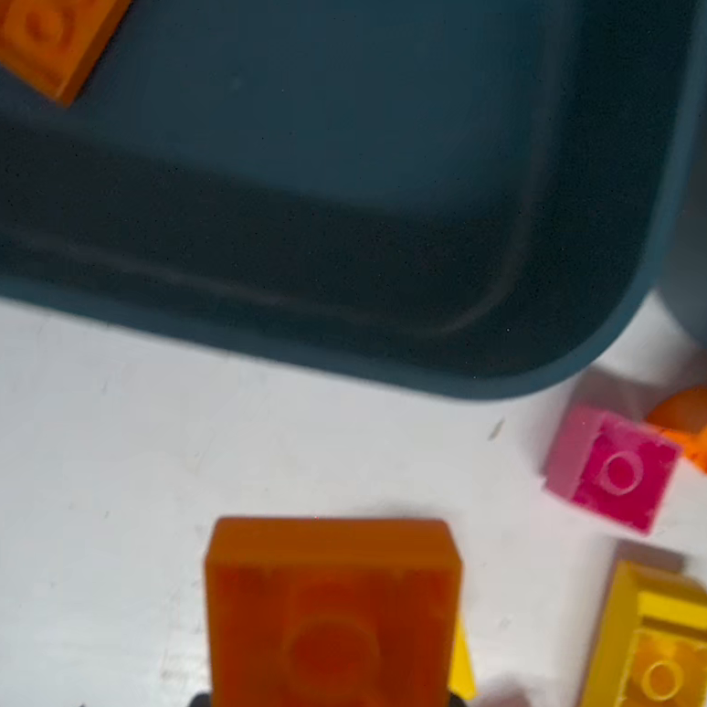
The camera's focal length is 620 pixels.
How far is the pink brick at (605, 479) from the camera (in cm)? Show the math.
Real size ≈ 3.0 cm
Edges: (592, 510), (630, 422)
Apparent size = √((630 - 592)² + (510 - 422)²) = 96 px
Distance from the camera = focal length · real size / apparent size = 620 · 3.0 / 96 = 19.4 cm
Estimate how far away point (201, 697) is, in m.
0.092
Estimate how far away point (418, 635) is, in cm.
7.6
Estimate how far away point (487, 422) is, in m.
0.224
